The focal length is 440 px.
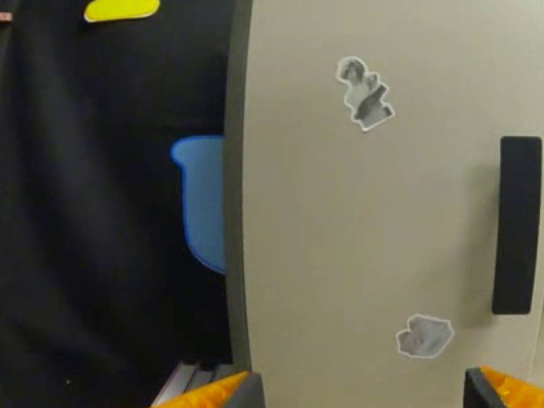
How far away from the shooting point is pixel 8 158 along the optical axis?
32.38 inches

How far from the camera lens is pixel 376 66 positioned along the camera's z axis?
1.058 ft

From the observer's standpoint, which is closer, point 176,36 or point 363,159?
point 363,159

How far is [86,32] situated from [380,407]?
38.17 inches

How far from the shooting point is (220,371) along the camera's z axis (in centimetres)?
62.8

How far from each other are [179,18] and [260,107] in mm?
651

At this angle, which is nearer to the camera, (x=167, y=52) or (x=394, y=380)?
(x=394, y=380)

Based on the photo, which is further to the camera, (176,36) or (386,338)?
(176,36)

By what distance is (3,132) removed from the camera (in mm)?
811

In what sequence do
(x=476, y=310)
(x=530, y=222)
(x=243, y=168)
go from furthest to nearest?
(x=243, y=168), (x=476, y=310), (x=530, y=222)

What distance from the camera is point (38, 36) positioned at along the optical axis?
2.680 ft

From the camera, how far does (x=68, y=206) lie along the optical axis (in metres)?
0.867

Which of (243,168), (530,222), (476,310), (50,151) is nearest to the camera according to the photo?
(530,222)

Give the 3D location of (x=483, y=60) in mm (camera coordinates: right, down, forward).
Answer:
(164, -130, 290)

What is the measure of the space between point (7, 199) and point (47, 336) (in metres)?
0.364

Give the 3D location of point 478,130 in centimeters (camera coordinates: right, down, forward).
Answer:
(15.9, -6.5, 29.8)

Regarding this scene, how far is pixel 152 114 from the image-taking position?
87.0 centimetres

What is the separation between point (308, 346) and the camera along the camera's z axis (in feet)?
1.200

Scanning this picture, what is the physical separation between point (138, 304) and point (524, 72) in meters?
0.884

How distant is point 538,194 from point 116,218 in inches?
32.09

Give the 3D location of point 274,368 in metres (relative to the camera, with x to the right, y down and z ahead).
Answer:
(-0.005, 0.177, 0.378)

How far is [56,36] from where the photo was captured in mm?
827

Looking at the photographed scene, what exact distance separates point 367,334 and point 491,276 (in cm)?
12.0
